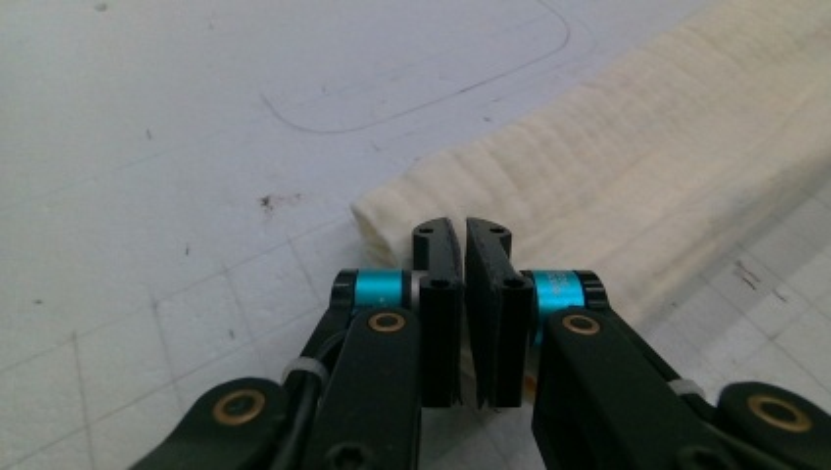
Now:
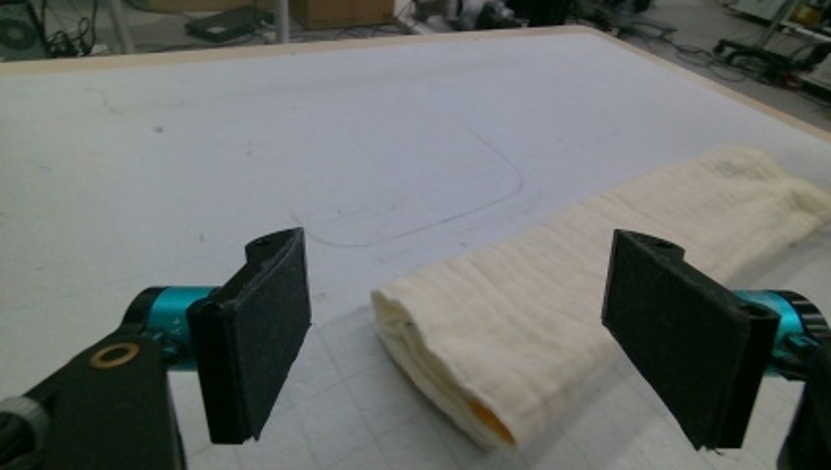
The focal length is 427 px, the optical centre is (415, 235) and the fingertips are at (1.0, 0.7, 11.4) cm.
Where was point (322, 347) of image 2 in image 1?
[295, 263]
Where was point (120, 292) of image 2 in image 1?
[47, 208]
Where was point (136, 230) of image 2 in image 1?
[69, 131]
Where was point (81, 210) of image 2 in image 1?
[4, 111]
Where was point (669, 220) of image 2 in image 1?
[766, 63]
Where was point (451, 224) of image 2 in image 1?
[471, 94]
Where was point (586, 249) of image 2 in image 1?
[649, 125]
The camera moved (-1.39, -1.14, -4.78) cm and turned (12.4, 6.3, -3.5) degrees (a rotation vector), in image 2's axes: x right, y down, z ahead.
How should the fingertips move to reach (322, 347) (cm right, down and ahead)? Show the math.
In image 1: (295, 263)
Lens distortion: small
Corrected for the turn = (295, 263) rotated by (-12.4, -6.3, 3.5) degrees = (232, 352)
Parallax in x = 232 - 322 = -90 px
Pixels from centre = 232 - 415 = -183 px
Depth = (focal length * move right - pixels from centre * move ahead) / parallax = (427 * (-1.39) - (-183) * (-4.78)) / (-90) = (-593.53 - 874.74) / (-90) = -1468.27 / (-90) = 16.3 cm
Right of the camera = (x - centre x) * depth / focal length = (322 - 415) * 16.3 / 427 = -3.6 cm
Down from the camera = (y - centre y) * depth / focal length = (347 - 235) * 16.3 / 427 = 4.3 cm
From the fingertips = (right, down, depth) - fingertips = (-3.6, 4.3, 16.3) - (1.0, 0.7, 11.4) = (-4.6, 3.6, 4.9) cm
Between the fingers? no
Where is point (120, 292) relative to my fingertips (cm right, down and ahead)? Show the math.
In image 1: (47, 208)
Lens distortion: small
Corrected for the turn = (47, 208) rotated by (-12.4, -6.3, 3.5) degrees = (-46, 276)
Parallax in x = -46 - 120 = -166 px
Pixels from centre = -46 - 415 = -461 px
Depth = (focal length * move right - pixels from centre * move ahead) / parallax = (427 * (-1.39) - (-461) * (-4.78)) / (-166) = (-593.53 - 2203.58) / (-166) = -2797.11 / (-166) = 16.9 cm
Right of the camera: about -11.9 cm
Down from the camera: about 2.3 cm
From the fingertips = (right, down, depth) - fingertips = (-11.9, 2.3, 16.9) - (1.0, 0.7, 11.4) = (-12.9, 1.6, 5.5) cm
Between the fingers? no
